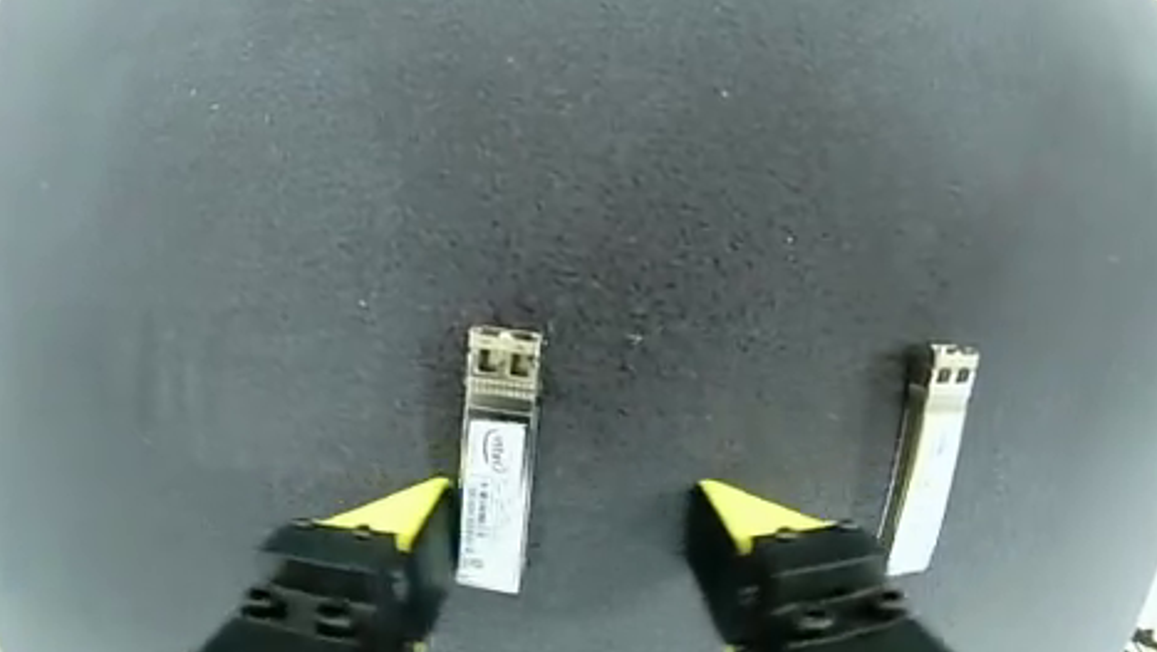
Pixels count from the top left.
If you flipped this picture across its vertical axis, on which side of the labelled module at (x=501, y=355) would the boxy silver module at (x=947, y=368) be: right or left? Left
When pixel columns are numbered from the right, which object has the smaller column index, the labelled module at (x=501, y=355) or the boxy silver module at (x=947, y=368)? The boxy silver module
